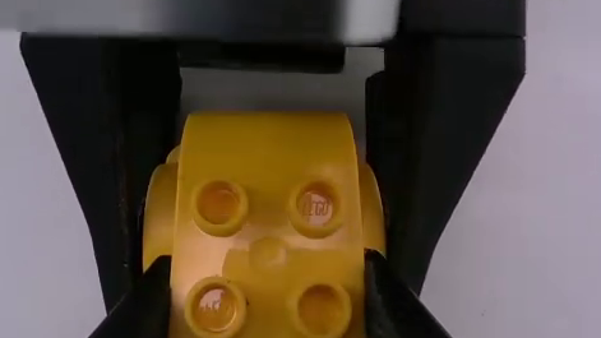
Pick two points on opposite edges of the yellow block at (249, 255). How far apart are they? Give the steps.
Real size: about 4.2 cm
Endpoints: (144, 255), (363, 255)
Size in the image = 363 - 144 = 219 px
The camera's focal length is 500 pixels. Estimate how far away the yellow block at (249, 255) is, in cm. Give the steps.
Depth = focal length * real size / size in the image = 500 * 4.2 / 219 = 9.6 cm
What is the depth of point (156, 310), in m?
0.08
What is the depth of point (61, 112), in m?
0.10
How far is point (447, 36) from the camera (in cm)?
9.2
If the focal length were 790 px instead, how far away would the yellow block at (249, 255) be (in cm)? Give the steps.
Depth = focal length * real size / size in the image = 790 * 4.2 / 219 = 15.2 cm
